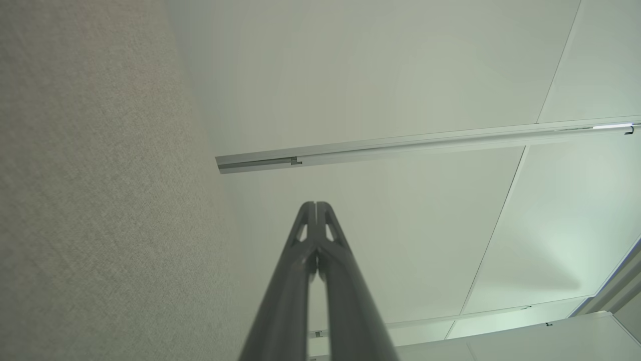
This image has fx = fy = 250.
Query: Estimate the true distance between the surface at (552, 226) and the surface at (283, 23).
Result: 124.6 centimetres.
Query: Need to know how much deeper the surface at (244, 206) is than the surface at (163, 27).
Result: 55.7 centimetres.
Query: What distance separates the surface at (477, 143) from the camera?
Result: 76.6 centimetres.
Query: Does the surface at (283, 23) appear closer to the camera than the surface at (552, 226) in this picture? True or false?
Result: True.
Query: Distance of the surface at (436, 268) from the lens?
Result: 103.8 centimetres.
Query: Checking: how far is the surface at (446, 269) from my camera right now?
Result: 104.5 centimetres.
Query: how far apart the surface at (244, 206) and the surface at (477, 143)
Result: 78.9 centimetres.
